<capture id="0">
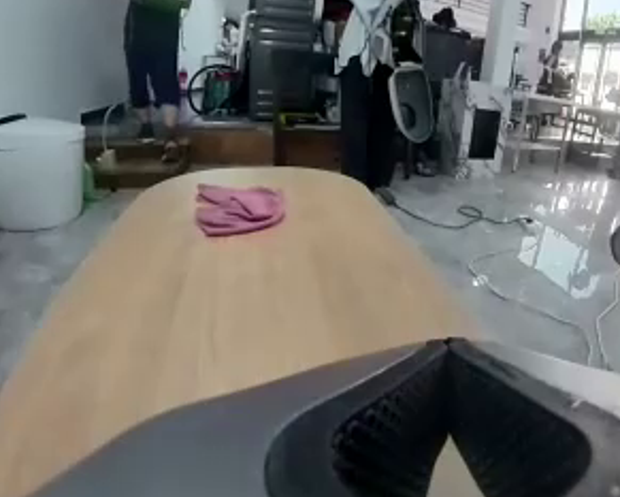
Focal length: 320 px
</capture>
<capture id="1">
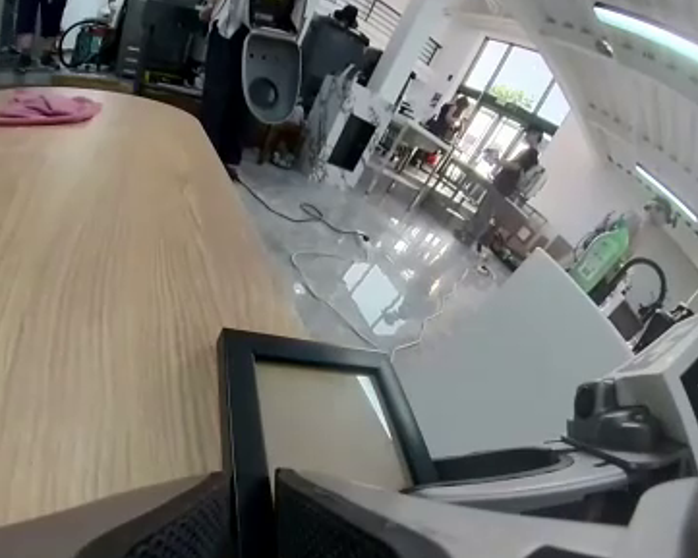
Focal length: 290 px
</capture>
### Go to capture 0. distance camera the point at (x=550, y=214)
Approx. 1.58 m

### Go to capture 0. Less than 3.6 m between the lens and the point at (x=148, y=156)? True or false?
True

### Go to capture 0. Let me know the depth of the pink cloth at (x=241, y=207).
Approx. 0.58 m

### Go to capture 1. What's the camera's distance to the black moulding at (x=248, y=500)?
Approx. 0.08 m

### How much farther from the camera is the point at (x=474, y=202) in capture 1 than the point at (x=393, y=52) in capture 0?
2.39 m

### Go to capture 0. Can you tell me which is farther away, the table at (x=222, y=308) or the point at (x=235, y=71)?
The point at (x=235, y=71)

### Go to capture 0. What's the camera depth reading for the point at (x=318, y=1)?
Approx. 2.16 m

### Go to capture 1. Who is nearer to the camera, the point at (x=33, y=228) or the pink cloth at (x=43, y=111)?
The point at (x=33, y=228)

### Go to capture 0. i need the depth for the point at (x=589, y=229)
Approx. 1.37 m

